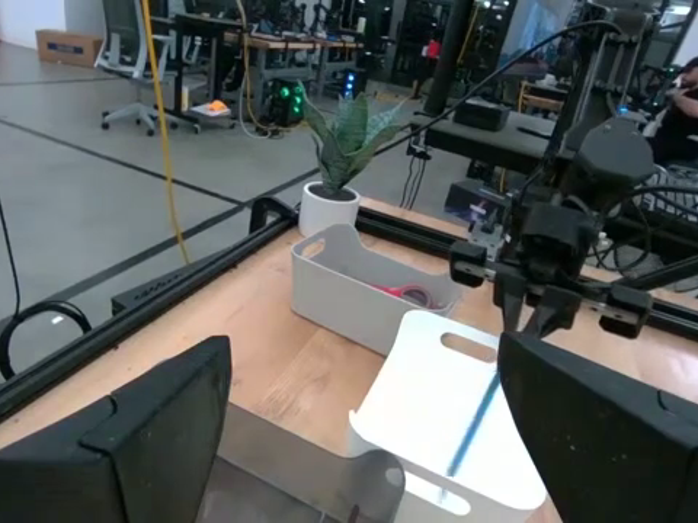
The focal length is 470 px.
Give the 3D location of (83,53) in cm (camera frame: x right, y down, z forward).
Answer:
(-318.4, -250.6, 542.6)

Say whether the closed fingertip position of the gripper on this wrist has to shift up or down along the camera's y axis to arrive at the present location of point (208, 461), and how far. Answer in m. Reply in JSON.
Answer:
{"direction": "down", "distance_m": 0.019}

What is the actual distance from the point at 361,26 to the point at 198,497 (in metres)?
5.660

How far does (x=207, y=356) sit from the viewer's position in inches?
3.55

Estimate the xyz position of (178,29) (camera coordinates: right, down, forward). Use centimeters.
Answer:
(-136.6, -185.3, 367.1)

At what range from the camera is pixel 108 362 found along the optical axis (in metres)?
0.443

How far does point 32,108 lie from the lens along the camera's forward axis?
4.046 m

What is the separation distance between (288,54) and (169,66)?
1.333m

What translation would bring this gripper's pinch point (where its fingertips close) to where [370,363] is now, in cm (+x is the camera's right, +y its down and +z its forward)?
(2.0, 9.4, 41.6)

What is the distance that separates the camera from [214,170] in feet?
11.311

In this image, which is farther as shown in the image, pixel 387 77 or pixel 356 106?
pixel 387 77

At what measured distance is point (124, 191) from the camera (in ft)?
9.401

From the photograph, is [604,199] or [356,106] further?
[356,106]

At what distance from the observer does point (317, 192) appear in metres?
0.785

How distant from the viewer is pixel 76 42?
5385mm

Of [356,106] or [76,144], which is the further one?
[76,144]

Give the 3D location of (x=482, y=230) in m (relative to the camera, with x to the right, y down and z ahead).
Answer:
(0.247, -0.059, 0.901)

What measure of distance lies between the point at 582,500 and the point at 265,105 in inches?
199.78

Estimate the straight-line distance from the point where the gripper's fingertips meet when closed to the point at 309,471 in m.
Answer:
0.275

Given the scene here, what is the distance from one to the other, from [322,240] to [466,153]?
659 mm

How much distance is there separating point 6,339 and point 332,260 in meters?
1.227

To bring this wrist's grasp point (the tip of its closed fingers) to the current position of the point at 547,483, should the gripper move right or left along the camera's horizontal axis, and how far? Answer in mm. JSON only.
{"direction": "right", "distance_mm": 35}

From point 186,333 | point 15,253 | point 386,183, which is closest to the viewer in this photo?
point 186,333

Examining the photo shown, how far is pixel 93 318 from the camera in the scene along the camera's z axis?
5.806 feet

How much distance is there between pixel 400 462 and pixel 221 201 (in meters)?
2.870

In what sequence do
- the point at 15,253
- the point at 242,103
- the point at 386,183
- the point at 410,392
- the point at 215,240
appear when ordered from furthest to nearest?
the point at 242,103 → the point at 386,183 → the point at 215,240 → the point at 15,253 → the point at 410,392

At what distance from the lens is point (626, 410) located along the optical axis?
0.230 feet
